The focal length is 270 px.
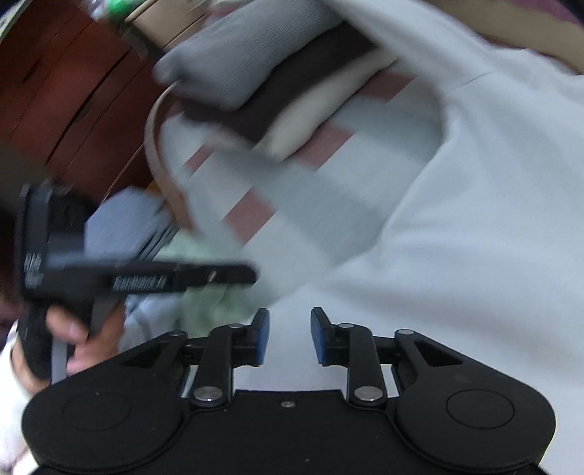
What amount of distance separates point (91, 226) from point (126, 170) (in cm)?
15.7

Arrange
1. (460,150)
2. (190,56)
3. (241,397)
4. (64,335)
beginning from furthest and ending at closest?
(190,56) → (460,150) → (64,335) → (241,397)

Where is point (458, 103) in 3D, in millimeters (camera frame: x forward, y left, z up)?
(173, -147, 131)

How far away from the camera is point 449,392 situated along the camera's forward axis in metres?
0.05

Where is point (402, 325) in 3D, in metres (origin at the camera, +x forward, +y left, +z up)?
(0.170, -0.078, -0.047)

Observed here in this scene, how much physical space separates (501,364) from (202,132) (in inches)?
23.54

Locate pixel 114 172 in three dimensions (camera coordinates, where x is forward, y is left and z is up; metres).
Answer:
(0.523, 0.404, 0.194)

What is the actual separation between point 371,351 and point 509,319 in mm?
118

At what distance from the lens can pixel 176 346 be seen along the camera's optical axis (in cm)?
8.3

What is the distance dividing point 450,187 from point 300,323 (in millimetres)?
157

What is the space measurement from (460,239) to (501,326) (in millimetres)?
67

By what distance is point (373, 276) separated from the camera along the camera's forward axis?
0.620 feet

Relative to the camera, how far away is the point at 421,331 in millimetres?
160

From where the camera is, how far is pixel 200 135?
0.51 metres

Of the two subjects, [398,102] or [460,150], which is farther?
[398,102]

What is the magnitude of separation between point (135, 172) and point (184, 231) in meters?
0.31

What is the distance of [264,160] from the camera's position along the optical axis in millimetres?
355

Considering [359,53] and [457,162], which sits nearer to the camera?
[457,162]

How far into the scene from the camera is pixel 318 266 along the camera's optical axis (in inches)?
9.75

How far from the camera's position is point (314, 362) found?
0.622ft

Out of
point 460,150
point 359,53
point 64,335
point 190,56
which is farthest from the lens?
point 359,53

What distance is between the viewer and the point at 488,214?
158 mm
